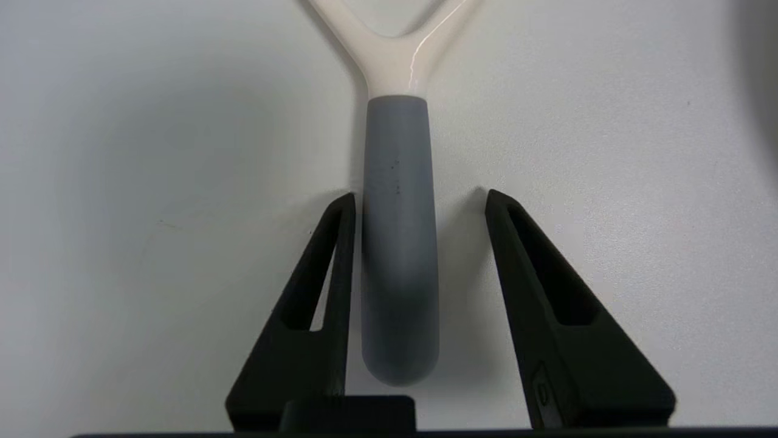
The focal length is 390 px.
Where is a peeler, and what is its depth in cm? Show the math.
Location: (397, 232)
Endpoints: (394, 36), (394, 383)
Apparent size = 383 − 36 = 347 px
Physical size ≈ 10.9 cm
Distance from the camera = focal length × physical size / apparent size = 390 × 10.9 / 347 = 12.3 cm
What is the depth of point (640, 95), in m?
0.123
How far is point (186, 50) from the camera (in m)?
0.129
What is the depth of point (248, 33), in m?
0.127
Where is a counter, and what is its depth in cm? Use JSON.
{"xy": [152, 182], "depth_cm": 13.3}
